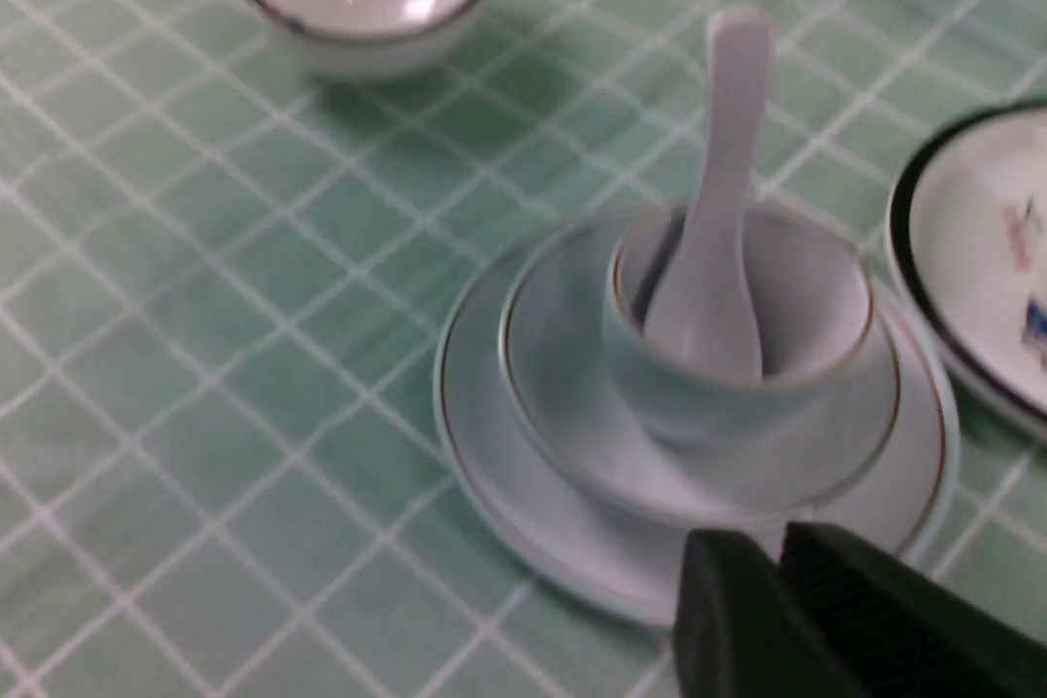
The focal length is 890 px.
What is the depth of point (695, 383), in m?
0.25
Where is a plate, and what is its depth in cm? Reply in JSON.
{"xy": [604, 552], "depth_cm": 29.7}
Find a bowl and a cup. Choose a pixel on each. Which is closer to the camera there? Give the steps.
Bowl: pixel (361, 38), depth ≈ 36.7 cm
Cup: pixel (700, 412), depth ≈ 26.5 cm
Comparison: 26.5 < 36.7
Answer: cup
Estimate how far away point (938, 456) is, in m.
0.30
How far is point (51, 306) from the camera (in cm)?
36.4
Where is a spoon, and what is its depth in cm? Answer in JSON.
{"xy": [700, 312], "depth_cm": 28.0}
